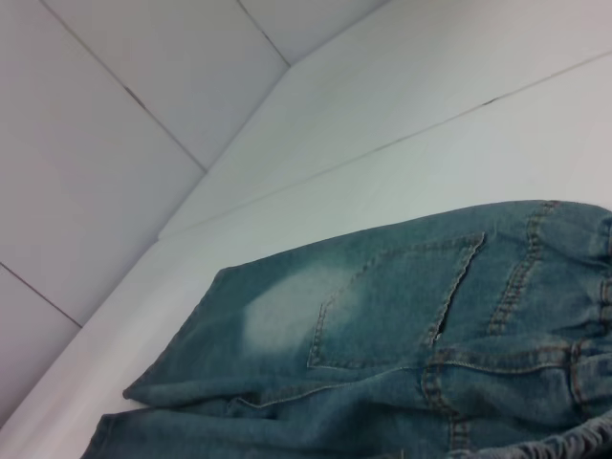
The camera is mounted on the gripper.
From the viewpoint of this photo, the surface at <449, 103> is 62 centimeters away.
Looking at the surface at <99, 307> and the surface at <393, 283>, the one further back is the surface at <99, 307>.
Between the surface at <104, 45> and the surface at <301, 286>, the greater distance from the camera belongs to the surface at <104, 45>.
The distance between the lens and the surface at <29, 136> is 96 centimeters.
